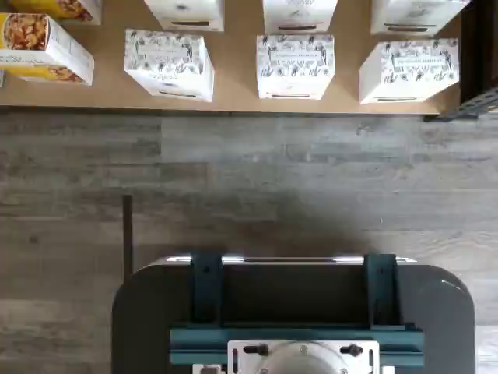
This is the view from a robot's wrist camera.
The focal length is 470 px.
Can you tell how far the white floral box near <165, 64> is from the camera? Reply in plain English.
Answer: About 73.8 cm from the camera.
